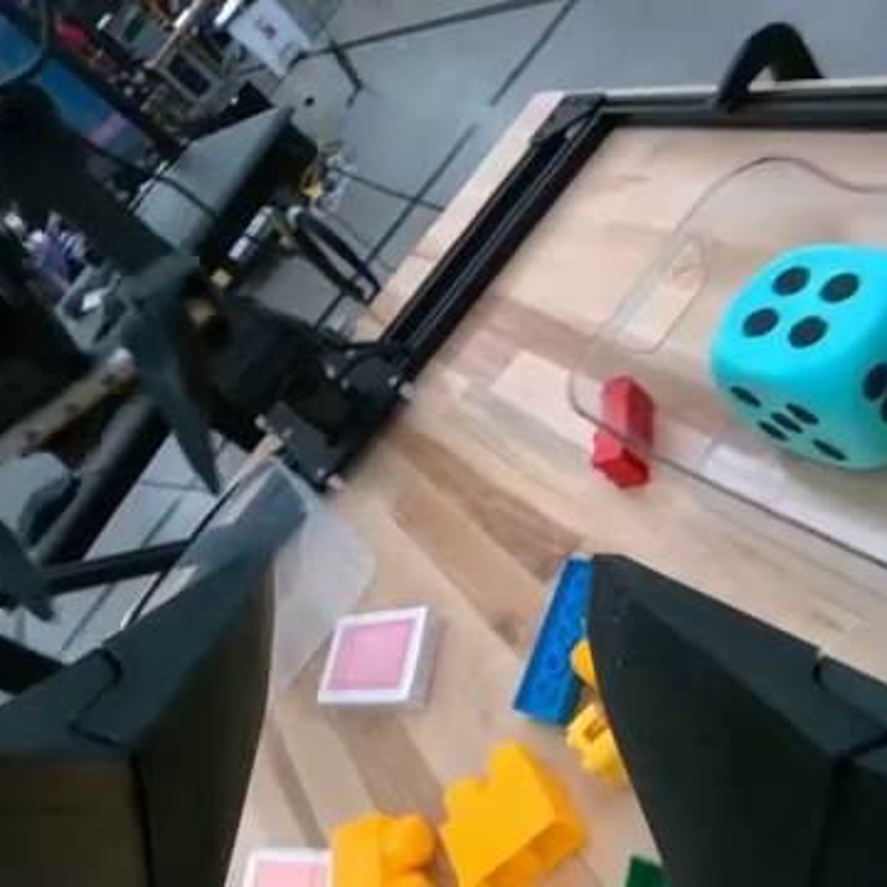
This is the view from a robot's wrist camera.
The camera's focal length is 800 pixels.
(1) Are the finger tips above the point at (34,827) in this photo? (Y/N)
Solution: Y
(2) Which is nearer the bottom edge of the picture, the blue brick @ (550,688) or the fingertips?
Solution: the blue brick @ (550,688)
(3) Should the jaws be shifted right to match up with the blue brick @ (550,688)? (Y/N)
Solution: Y
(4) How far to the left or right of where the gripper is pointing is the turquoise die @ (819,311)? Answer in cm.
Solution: 19.8 centimeters right
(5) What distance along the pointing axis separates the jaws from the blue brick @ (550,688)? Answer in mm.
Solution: approx. 278 millimeters
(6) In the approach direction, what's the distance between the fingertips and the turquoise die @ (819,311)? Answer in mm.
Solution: approx. 264 millimeters
